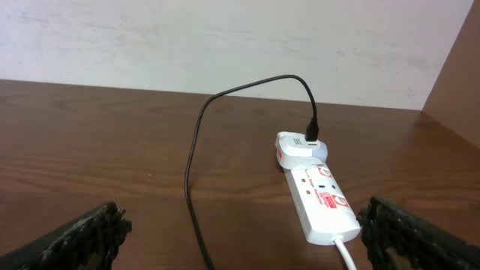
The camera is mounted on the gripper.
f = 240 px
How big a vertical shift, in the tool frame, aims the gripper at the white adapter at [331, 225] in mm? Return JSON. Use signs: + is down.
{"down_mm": 136}

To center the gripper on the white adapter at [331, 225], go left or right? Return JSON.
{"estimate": "right"}

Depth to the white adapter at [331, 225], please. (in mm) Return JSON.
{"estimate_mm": 272}

